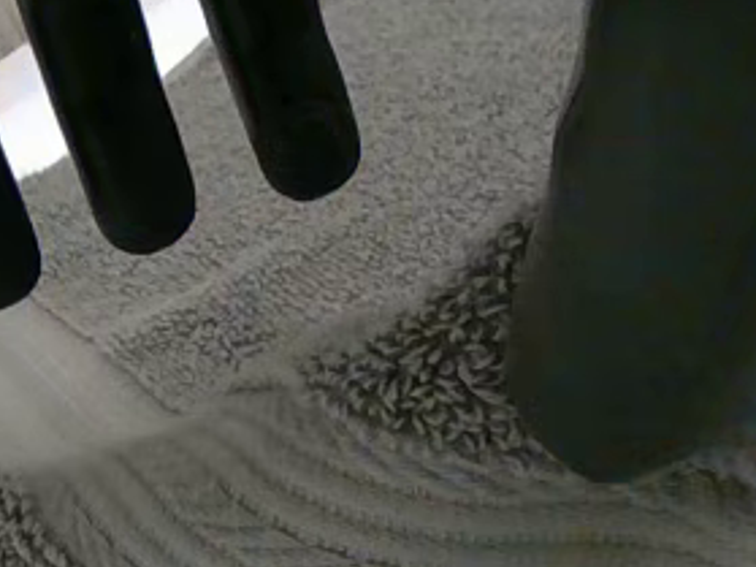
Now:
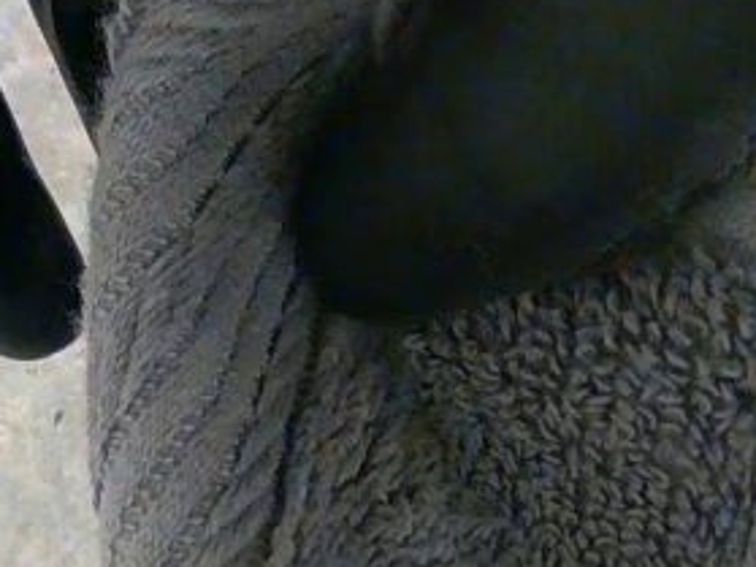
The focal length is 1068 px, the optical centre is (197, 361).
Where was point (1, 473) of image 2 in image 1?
out of view
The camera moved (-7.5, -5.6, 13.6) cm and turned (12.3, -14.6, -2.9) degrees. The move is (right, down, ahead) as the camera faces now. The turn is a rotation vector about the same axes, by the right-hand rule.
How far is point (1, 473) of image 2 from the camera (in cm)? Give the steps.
Same point in image 1: out of view, so can't triangulate
Depth ≈ 56.8 cm
